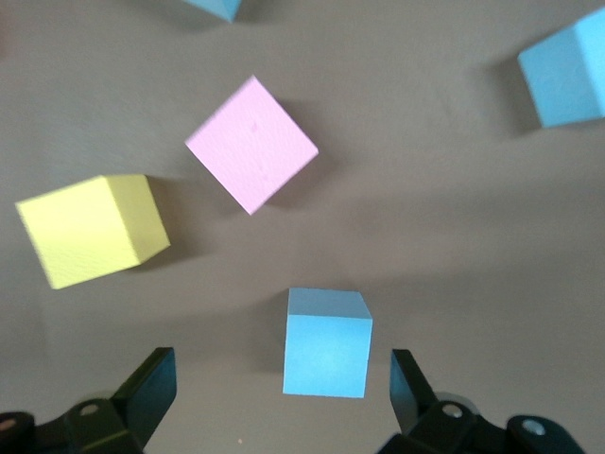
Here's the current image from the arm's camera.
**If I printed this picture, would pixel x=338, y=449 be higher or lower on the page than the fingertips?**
lower

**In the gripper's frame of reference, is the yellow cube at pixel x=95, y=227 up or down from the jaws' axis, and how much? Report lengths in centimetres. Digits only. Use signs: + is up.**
5.8

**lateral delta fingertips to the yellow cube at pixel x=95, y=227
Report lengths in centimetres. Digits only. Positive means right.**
-12.5

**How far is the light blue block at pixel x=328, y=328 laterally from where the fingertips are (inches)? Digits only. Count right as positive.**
1.0

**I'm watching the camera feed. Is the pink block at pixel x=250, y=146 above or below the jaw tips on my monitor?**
above

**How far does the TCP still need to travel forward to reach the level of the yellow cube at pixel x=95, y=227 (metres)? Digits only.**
0.075

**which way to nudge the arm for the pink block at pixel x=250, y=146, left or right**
left

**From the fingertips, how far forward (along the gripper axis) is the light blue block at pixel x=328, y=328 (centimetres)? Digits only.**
8.9

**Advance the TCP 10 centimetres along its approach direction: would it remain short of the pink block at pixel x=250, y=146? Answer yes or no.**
no

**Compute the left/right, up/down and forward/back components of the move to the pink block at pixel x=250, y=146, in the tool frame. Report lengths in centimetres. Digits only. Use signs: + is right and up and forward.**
(-2.4, 10.9, 7.5)

